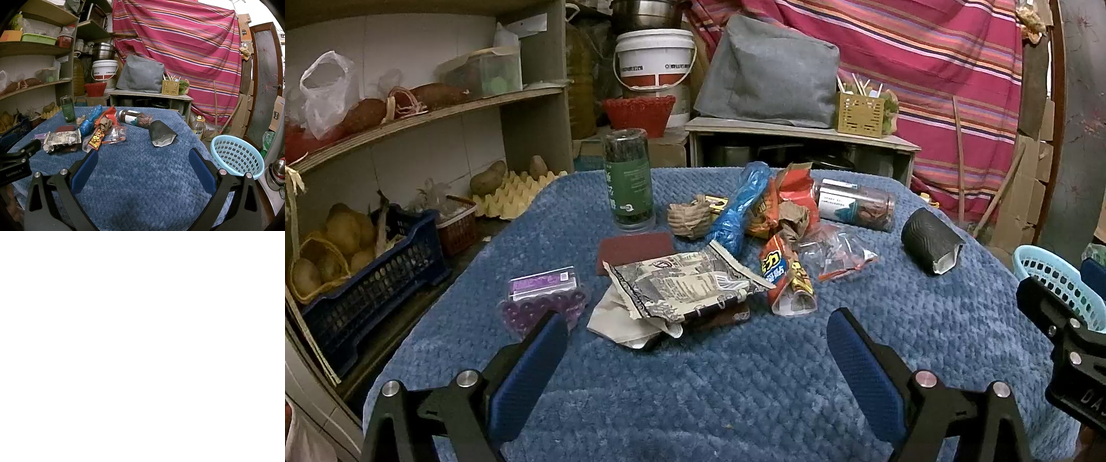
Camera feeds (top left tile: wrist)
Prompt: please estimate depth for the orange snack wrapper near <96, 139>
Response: approx. 30.1 cm

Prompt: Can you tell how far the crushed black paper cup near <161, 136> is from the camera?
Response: approx. 30.1 cm

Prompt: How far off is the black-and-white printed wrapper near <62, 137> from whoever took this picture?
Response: approx. 25.8 cm

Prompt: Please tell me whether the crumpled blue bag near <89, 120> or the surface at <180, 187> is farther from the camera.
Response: the crumpled blue bag near <89, 120>

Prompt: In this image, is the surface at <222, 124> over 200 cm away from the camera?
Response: no

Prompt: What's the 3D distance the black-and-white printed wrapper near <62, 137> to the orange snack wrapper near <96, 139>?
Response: approx. 11.0 cm

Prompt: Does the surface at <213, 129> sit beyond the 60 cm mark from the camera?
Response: yes

